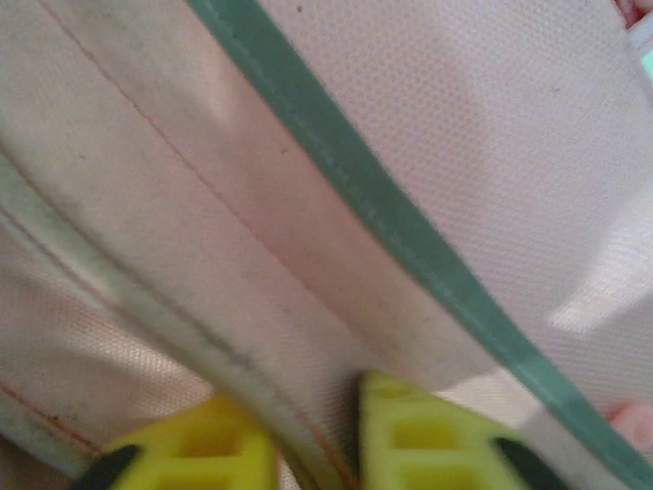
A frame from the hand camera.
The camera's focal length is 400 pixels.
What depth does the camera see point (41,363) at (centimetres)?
11.6 cm
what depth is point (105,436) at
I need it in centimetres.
12.1 cm
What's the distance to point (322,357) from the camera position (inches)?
3.2 in
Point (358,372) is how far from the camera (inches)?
3.3 in
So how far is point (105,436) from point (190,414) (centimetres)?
7.0 cm
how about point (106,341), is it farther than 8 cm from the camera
yes
